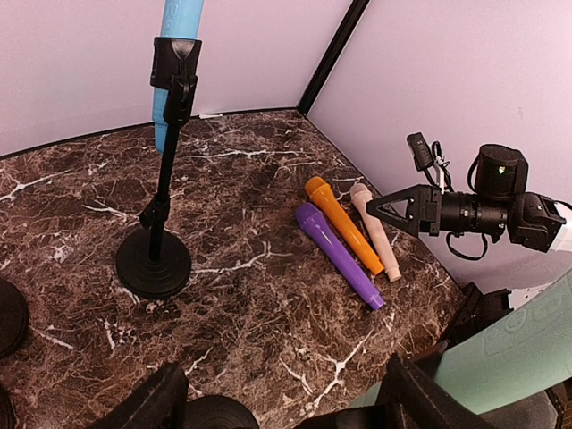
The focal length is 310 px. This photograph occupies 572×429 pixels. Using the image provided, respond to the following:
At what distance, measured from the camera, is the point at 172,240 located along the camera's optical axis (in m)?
0.440

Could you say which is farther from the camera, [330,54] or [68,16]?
[330,54]

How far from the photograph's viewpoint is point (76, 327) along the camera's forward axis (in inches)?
12.46

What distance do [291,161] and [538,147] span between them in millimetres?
580

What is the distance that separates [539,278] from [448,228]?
18.15 inches

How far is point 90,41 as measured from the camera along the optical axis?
1.313ft

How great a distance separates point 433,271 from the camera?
25.81 inches

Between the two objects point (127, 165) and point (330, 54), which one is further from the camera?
point (330, 54)

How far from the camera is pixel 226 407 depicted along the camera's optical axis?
323 mm

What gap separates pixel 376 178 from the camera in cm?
84.5

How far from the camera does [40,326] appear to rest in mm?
293

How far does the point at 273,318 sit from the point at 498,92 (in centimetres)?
66.4

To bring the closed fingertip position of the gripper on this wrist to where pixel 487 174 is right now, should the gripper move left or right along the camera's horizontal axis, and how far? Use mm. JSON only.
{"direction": "right", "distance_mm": 264}

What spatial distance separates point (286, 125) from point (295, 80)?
156 millimetres

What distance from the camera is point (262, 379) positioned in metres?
0.374

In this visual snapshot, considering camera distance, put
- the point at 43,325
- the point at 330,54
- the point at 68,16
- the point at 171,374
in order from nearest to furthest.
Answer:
the point at 171,374 → the point at 43,325 → the point at 68,16 → the point at 330,54

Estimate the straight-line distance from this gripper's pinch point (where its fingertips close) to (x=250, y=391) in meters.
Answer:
0.320

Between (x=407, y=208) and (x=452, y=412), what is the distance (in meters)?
0.343

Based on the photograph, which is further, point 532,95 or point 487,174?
point 532,95

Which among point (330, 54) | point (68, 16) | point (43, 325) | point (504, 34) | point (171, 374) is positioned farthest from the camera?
point (330, 54)

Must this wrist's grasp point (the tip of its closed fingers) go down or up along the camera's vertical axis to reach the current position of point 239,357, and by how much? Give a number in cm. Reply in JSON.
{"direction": "down", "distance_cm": 13.8}

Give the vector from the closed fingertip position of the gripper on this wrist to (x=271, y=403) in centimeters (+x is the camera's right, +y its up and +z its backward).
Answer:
(-1.2, -19.5, -26.3)

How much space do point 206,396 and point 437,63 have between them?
0.811 metres

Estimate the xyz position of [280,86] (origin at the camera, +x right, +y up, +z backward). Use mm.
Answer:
(4, 366, -817)

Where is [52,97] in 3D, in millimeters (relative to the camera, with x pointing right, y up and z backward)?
(-414, 215, -425)

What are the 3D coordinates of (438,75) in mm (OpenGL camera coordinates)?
(387, 339, -621)

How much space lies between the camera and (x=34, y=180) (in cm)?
41.0
